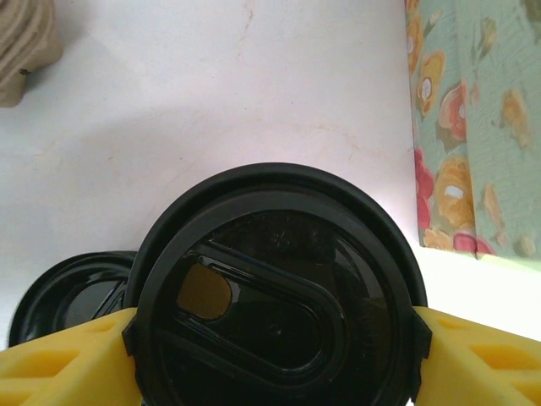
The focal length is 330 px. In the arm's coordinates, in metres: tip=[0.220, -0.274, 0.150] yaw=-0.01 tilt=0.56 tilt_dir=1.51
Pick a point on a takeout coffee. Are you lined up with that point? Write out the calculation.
Takeout coffee: at (279, 313)
Where the gripper would land: (276, 326)
Gap right in the image ~ 0.001 m
Gap up in the image ~ 0.004 m
Image right, in the arm's axes = (cos(yaw), sin(yaw)) = (cos(-0.01), sin(-0.01)) = (1.000, -0.010)
Image up, in the arm's axes = (-sin(yaw), cos(yaw)) = (0.010, 1.000)
Move = gap right * image right + gap up * image up = 0.001 * (1.000, -0.010) + 0.004 * (0.010, 1.000) = (0.001, 0.004) m
Goal = tip + move = (0.220, -0.274) + (0.001, 0.004) = (0.221, -0.270) m
Length of the move = sqrt(0.001**2 + 0.004**2) = 0.004 m
Lined up (within 0.02 m)? 0.004 < 0.02, so yes
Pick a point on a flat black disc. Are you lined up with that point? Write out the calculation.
Flat black disc: at (68, 296)
Where the gripper would land: (276, 326)
Gap right in the image ~ -0.110 m
Gap up in the image ~ -0.006 m (as if seen from straight overhead; perspective puts the point's pixel above the landing spot)
Image right, in the arm's axes = (cos(yaw), sin(yaw)) = (cos(-0.01), sin(-0.01)) = (1.000, -0.010)
Image up, in the arm's axes = (-sin(yaw), cos(yaw)) = (0.010, 1.000)
Move = gap right * image right + gap up * image up = -0.110 * (1.000, -0.010) + (-0.006) * (0.010, 1.000) = (-0.110, -0.005) m
Goal = tip + move = (0.220, -0.274) + (-0.110, -0.005) = (0.110, -0.279) m
Length of the move = sqrt((-0.110)**2 + (-0.005)**2) = 0.110 m
Lined up (within 0.02 m)? 0.110 >= 0.02, so no
